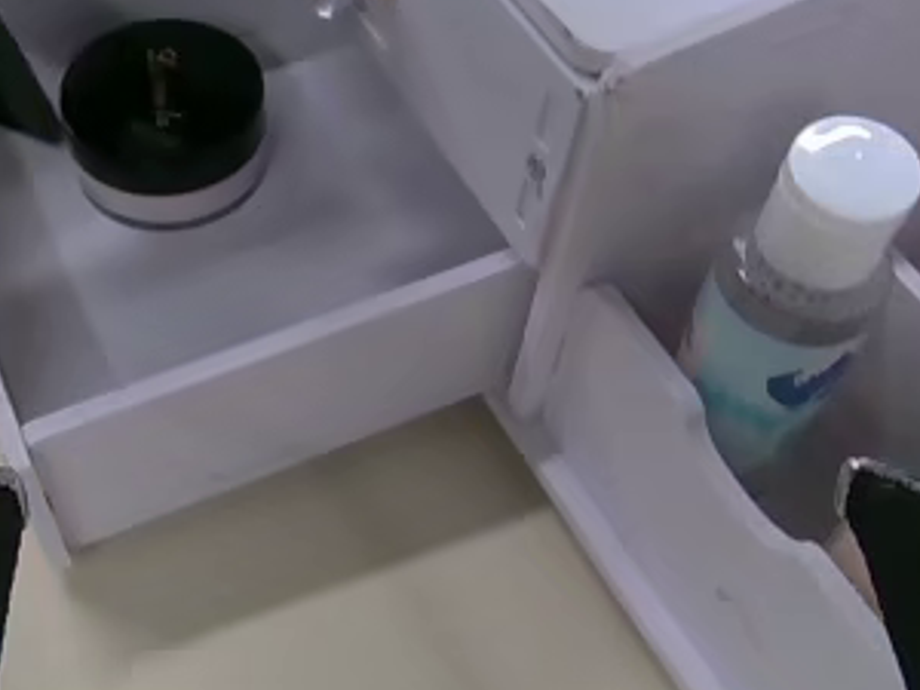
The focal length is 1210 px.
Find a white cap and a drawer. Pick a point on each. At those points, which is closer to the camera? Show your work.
White cap: pixel (851, 176), depth ~ 20.1 cm
Drawer: pixel (366, 228), depth ~ 31.9 cm
Depths: 20.1 < 31.9
Answer: white cap
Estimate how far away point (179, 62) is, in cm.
31.2
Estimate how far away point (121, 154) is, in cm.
30.1
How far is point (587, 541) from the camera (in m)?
0.281
